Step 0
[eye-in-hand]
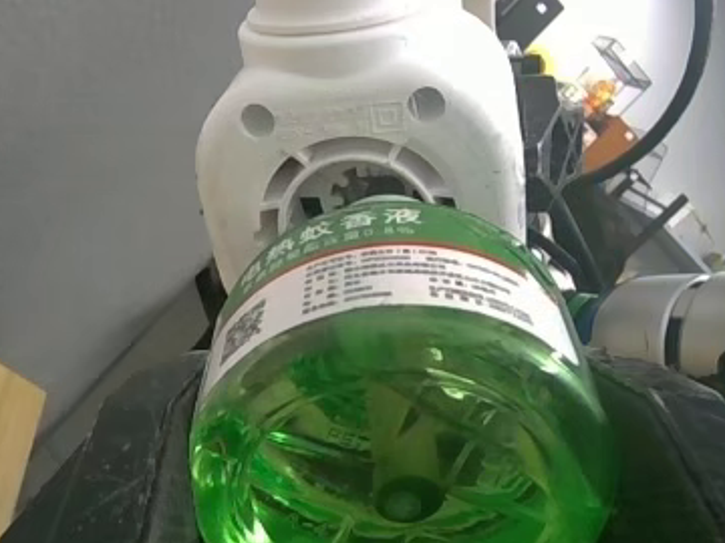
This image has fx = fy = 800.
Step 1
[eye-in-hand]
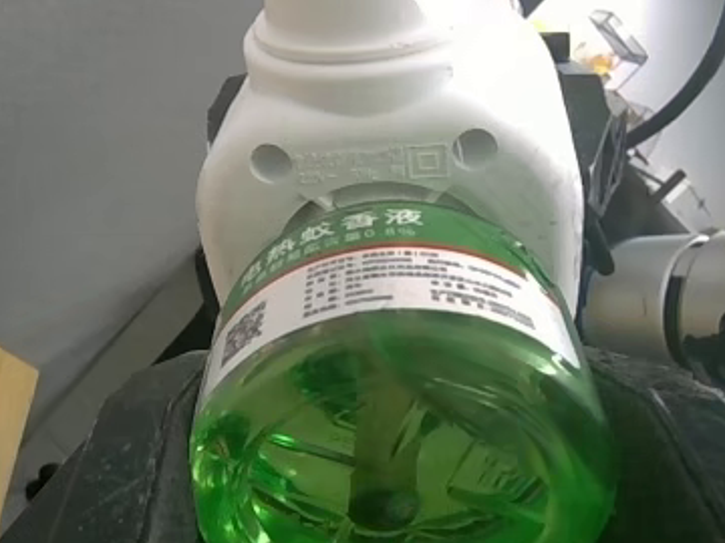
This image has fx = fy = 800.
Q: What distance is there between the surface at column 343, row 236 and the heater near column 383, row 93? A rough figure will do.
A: The distance is about 21 millimetres.
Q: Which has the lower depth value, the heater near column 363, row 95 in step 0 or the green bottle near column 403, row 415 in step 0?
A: The green bottle, by the look of it.
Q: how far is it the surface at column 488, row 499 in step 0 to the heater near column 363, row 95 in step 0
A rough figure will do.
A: 61 millimetres or so.
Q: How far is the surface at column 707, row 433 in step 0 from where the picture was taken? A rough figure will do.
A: It's 73 millimetres away.
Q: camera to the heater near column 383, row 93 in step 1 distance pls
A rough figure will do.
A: Depth: 96 millimetres.
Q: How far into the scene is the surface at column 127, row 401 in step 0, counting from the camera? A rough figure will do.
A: 79 millimetres, roughly.
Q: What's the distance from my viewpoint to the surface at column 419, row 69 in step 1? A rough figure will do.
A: 95 millimetres, roughly.
